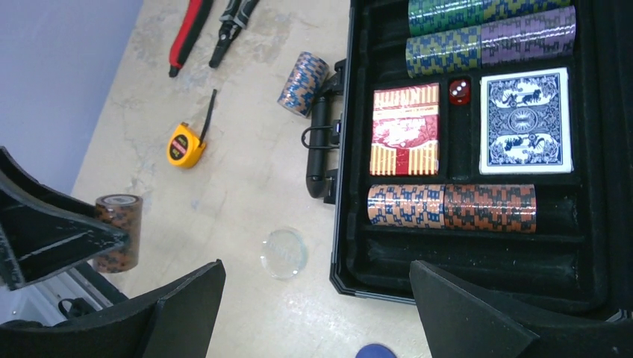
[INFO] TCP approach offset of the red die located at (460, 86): 203 millimeters
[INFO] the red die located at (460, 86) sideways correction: Right by 136 millimeters
